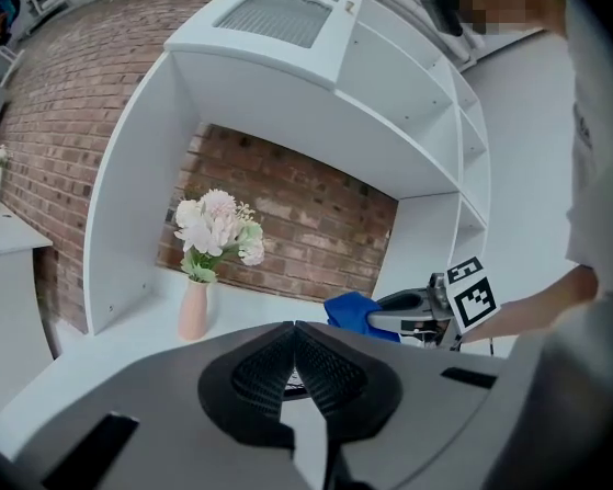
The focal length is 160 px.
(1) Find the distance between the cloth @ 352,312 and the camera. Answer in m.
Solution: 0.269 m.
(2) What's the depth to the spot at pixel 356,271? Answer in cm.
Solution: 64.6 cm.
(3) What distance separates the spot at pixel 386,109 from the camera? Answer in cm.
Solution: 48.5 cm.
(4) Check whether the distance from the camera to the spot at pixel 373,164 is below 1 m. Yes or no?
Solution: Yes.
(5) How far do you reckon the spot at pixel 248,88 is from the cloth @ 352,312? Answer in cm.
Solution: 44.6 cm.
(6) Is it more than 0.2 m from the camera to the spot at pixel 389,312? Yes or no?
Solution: Yes.
